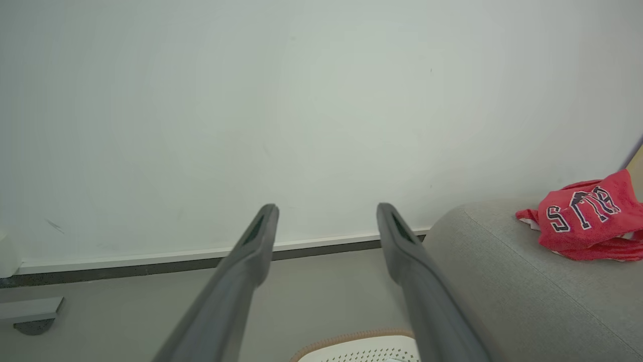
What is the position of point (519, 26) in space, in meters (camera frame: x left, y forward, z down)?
(-0.534, 0.628, -0.446)

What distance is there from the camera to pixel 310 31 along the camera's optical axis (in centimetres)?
49.8

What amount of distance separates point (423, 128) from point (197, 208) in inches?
25.82

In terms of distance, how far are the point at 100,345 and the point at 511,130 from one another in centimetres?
127.9

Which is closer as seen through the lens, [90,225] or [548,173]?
[90,225]

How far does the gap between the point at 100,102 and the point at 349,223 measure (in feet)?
2.239

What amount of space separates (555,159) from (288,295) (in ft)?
3.880

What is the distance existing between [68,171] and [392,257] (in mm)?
685

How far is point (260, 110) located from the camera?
0.547 metres

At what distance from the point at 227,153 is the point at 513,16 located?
810 millimetres

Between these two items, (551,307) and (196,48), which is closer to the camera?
(551,307)

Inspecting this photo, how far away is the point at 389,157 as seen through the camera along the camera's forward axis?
2.357ft

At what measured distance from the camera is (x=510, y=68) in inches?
27.01

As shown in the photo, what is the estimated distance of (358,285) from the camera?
74.3 cm

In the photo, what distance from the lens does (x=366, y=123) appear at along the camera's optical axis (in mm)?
642

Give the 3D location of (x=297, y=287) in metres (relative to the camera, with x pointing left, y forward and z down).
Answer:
(0.069, 0.705, 0.277)

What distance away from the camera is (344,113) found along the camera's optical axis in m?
0.610

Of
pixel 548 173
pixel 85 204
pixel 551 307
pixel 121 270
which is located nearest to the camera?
pixel 551 307

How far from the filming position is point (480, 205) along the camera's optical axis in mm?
583

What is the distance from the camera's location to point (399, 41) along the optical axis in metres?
0.562

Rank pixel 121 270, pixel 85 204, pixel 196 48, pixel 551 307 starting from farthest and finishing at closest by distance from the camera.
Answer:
1. pixel 121 270
2. pixel 85 204
3. pixel 196 48
4. pixel 551 307

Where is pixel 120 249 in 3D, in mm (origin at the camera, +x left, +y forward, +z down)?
(512, 607, 148)
